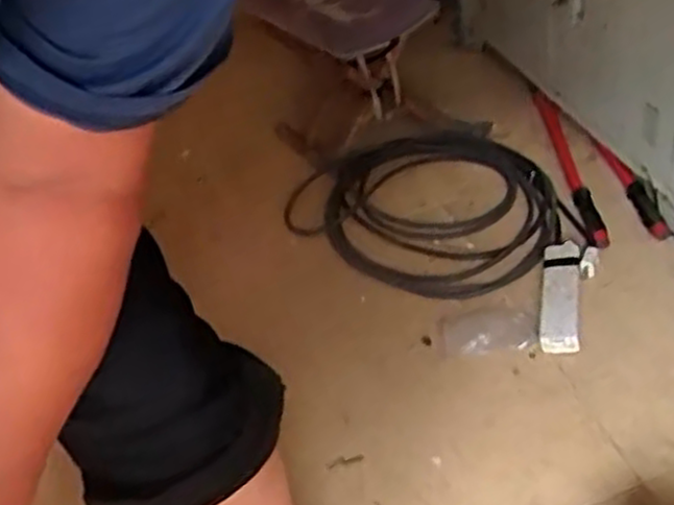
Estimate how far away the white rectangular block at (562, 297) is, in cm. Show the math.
Opposite edges: (560, 244), (559, 355)
Actual span ≈ 16.3 cm
Span in the image = √((560 − 559)² + (355 − 244)²) = 111 px
Focal length ≈ 780 px
Depth = focal length × actual span ÷ span in the image = 780 × 16.3 ÷ 111 = 114.5 cm
